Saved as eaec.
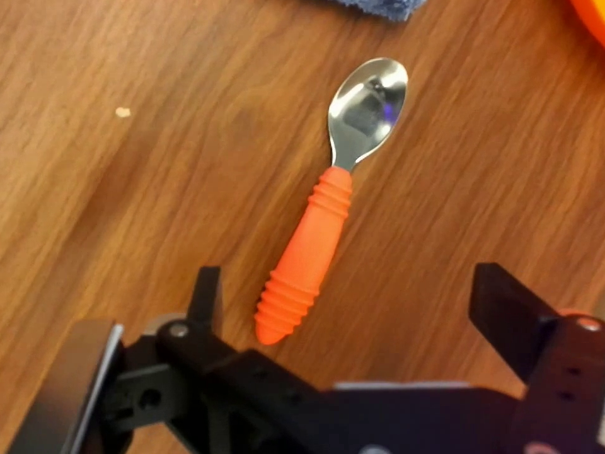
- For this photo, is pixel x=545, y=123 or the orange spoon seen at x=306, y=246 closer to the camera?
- The orange spoon seen at x=306, y=246
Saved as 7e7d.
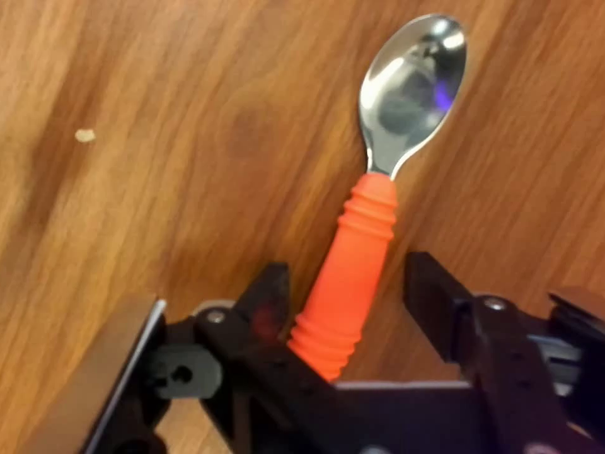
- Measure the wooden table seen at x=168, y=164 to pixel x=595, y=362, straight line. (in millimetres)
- 126 mm
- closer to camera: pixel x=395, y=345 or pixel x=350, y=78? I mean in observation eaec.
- Pixel x=350, y=78
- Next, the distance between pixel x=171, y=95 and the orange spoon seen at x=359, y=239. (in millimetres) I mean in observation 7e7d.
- 76 mm
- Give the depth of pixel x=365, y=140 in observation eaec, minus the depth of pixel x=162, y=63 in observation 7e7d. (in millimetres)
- 71 mm
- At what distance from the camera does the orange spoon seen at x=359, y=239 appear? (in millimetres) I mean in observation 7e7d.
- 156 mm
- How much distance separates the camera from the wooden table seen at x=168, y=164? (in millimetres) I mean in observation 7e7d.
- 144 mm
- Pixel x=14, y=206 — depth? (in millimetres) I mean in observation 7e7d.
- 137 mm
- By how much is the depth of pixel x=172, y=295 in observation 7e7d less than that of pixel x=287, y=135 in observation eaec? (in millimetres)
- 45 mm
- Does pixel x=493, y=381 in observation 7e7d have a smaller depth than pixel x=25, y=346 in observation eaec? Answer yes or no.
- Yes
